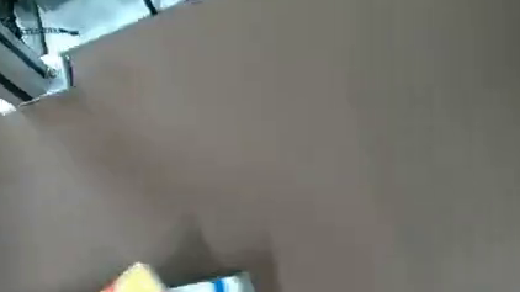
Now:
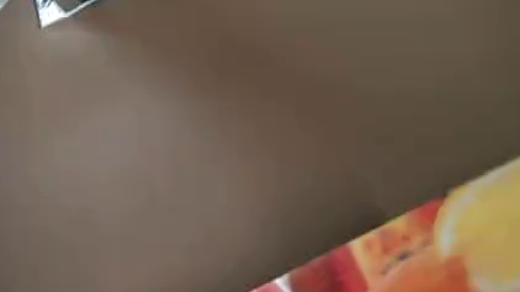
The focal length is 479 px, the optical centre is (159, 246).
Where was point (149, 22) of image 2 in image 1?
[67, 122]
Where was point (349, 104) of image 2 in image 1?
[168, 191]
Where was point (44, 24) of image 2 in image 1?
[0, 110]
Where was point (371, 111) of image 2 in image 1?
[177, 197]
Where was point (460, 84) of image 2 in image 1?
[215, 189]
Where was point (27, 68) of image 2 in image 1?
out of view
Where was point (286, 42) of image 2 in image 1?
[140, 151]
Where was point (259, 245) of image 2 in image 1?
[122, 261]
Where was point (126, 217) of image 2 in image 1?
[52, 240]
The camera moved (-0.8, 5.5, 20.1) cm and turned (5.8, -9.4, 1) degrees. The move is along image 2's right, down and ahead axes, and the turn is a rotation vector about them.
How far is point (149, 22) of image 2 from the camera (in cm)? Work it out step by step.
In image 1: (67, 122)
Lens distortion: small
Corrected for the turn = (67, 122) rotated by (-5.8, 9.4, -1) degrees = (146, 175)
Disparity in y = 175 - 22 = 153 px
Pixels from centre = 175 - 246 = -71 px
Depth = (focal length × move down - pixels from centre × move ahead) / disparity = (479 × 5.5 - (-71) × 20.1) / 153 = (2634.5 - (-1427.1)) / 153 = 4061.6 / 153 = 26.5 cm
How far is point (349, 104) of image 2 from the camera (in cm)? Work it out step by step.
In image 1: (168, 191)
Lens distortion: small
Corrected for the turn = (168, 191) rotated by (-5.8, 9.4, -1) degrees = (247, 238)
Disparity in y = 238 - 104 = 134 px
Pixels from centre = 238 - 246 = -8 px
Depth = (focal length × move down - pixels from centre × move ahead) / disparity = (479 × 5.5 - (-8) × 20.1) / 134 = (2634.5 - (-160.8)) / 134 = 2795.3 / 134 = 20.9 cm
